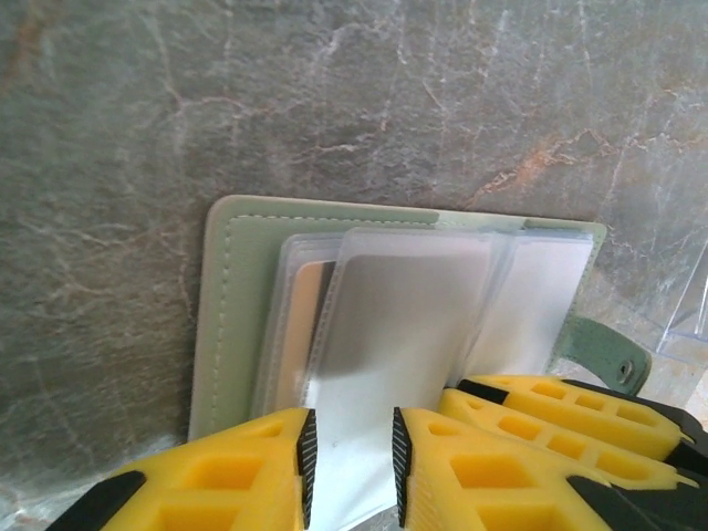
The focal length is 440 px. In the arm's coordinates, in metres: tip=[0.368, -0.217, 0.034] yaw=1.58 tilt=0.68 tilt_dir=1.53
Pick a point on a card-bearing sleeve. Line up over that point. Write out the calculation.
Card-bearing sleeve: pixel (404, 310)
Going straight down, the gripper lands at: (317, 392)
Offset right in the image ≈ 0.027 m
Offset up in the image ≈ 0.012 m
Image right, in the arm's axes = (cos(yaw), sin(yaw)) = (cos(1.58), sin(1.58)) = (-0.009, 1.000)
Image up, in the arm's axes = (-sin(yaw), cos(yaw)) = (-1.000, -0.009)
Move = offset right * image right + offset up * image up = 0.027 * (-0.009, 1.000) + 0.012 * (-1.000, -0.009) = (-0.012, 0.027) m
Goal = tip + move = (0.368, -0.217) + (-0.012, 0.027) = (0.356, -0.190) m
Length of the move = sqrt((-0.012)^2 + 0.027^2) = 0.030 m
Already lined up (within 0.02 m)? 0.030 >= 0.02, so no
